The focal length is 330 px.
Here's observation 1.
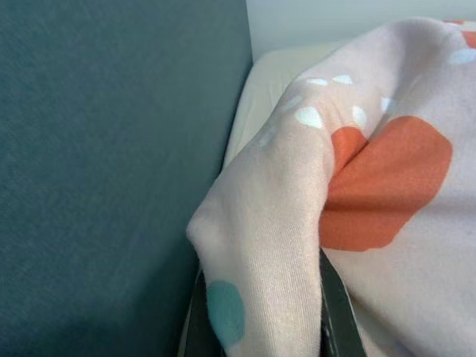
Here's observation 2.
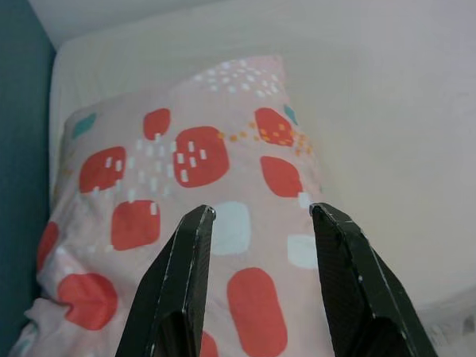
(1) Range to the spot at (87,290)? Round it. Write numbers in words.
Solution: thirty centimetres
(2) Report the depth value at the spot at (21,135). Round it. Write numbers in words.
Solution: fifty centimetres
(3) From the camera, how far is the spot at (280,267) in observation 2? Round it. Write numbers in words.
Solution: thirty-one centimetres
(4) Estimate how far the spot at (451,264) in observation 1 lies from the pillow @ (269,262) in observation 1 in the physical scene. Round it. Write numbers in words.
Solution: six centimetres
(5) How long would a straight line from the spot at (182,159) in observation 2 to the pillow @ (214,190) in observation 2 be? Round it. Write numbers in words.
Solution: six centimetres
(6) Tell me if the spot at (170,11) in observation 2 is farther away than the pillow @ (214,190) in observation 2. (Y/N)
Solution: Y
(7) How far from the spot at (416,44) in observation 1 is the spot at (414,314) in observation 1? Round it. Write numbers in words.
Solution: ten centimetres
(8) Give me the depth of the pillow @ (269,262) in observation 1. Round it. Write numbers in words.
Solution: six centimetres
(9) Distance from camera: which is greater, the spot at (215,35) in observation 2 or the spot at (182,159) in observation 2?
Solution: the spot at (215,35) in observation 2
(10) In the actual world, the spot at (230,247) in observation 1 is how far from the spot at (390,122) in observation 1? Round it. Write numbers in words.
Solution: eight centimetres
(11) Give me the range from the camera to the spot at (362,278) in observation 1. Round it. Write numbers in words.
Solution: nine centimetres
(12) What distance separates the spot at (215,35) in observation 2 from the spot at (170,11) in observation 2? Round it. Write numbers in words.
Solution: sixteen centimetres
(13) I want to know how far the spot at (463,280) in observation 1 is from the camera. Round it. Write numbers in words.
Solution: eight centimetres
